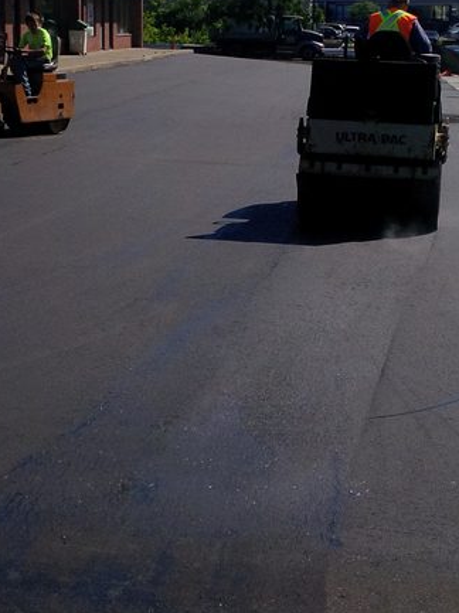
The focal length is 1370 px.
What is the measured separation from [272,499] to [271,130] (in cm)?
1881

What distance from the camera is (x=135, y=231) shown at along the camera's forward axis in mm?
12711

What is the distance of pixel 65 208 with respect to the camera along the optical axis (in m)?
13.9

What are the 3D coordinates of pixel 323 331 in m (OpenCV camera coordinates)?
(0.61, 0.16, 8.90)

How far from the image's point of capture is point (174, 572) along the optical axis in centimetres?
503

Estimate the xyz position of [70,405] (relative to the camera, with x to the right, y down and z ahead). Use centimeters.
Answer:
(-82, 51, 707)

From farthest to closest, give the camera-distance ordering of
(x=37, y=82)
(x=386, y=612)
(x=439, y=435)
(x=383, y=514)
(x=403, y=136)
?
(x=37, y=82)
(x=403, y=136)
(x=439, y=435)
(x=383, y=514)
(x=386, y=612)

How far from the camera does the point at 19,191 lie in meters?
14.9

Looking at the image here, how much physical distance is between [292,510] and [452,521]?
649 millimetres

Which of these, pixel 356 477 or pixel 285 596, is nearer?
pixel 285 596

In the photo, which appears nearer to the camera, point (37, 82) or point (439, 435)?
point (439, 435)

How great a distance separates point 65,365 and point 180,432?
55.2 inches

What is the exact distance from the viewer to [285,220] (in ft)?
45.2

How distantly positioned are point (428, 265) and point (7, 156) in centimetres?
842

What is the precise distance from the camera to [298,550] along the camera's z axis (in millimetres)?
5290

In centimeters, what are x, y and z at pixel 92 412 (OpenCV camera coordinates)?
(-69, 53, 695)

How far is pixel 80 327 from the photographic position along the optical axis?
28.9 ft

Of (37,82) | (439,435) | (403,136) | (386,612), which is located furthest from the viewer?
(37,82)

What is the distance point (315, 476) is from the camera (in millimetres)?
6108

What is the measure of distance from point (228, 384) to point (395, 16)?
287 inches

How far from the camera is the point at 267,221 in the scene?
13627 mm

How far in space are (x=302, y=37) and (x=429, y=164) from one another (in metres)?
56.5

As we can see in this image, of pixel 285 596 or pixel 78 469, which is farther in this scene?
pixel 78 469
